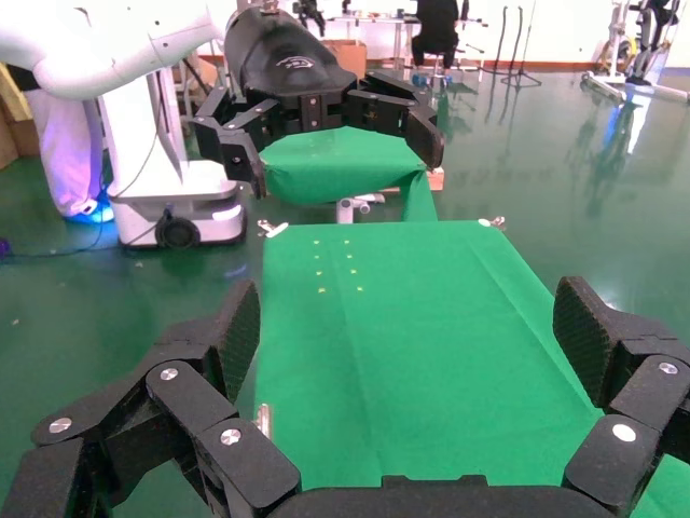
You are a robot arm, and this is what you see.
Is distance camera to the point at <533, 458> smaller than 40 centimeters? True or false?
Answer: false
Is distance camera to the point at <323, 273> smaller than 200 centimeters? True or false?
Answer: true
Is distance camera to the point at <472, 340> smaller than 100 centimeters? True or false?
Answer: true
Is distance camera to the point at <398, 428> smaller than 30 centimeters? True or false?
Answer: false
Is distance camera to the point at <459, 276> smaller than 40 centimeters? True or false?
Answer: false
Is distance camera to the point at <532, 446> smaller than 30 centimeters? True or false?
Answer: false
